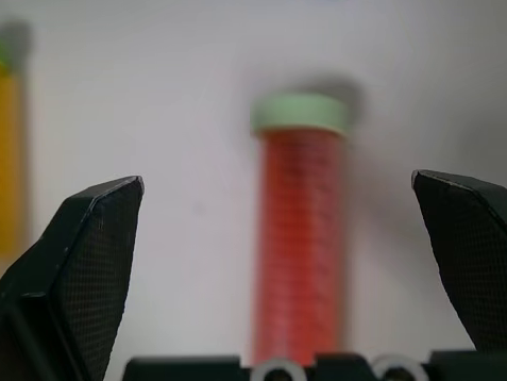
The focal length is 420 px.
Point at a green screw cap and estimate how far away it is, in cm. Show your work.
Location: (296, 109)
Opposite edges: (254, 111), (347, 115)
Size in the image = sqrt((347 - 254)^2 + (115 - 111)^2) = 93 px
Real size: about 3.2 cm
Distance = focal length * real size / size in the image = 420 * 3.2 / 93 = 14.5 cm
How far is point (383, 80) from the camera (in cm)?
15.9
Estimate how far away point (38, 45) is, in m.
0.194
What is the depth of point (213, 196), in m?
0.166
